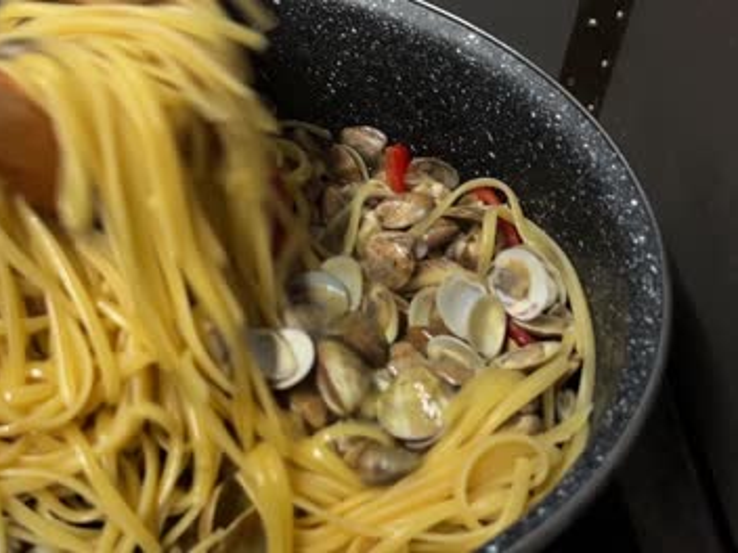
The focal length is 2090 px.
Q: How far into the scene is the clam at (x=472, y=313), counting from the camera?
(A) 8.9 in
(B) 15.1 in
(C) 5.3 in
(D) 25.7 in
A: D
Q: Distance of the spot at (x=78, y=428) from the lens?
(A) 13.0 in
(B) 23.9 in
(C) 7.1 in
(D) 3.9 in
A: B
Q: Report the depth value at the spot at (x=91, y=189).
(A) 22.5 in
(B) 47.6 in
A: A
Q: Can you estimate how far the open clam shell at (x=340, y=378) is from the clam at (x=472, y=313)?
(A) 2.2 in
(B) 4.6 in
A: A
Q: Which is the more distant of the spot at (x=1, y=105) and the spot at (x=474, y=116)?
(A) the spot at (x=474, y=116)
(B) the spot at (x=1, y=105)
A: A
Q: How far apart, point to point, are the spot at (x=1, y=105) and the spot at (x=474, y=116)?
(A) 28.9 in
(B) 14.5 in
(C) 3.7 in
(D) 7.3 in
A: D
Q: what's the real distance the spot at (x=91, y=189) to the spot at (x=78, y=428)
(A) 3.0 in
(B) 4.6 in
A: A
